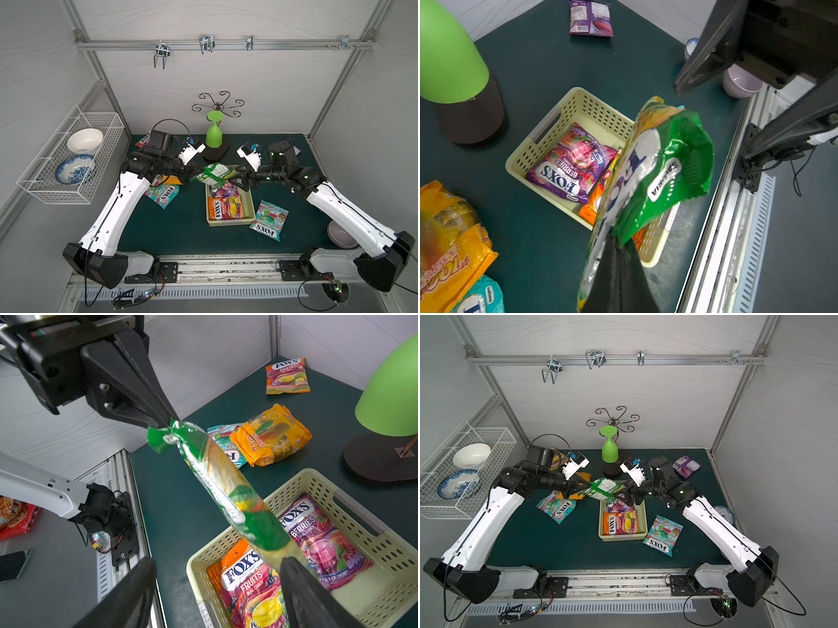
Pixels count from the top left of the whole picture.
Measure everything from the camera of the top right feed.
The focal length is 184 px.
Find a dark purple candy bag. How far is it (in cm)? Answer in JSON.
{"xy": [591, 16], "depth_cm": 55.9}
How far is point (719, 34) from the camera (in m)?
0.13
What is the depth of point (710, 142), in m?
0.08
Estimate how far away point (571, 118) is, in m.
0.43
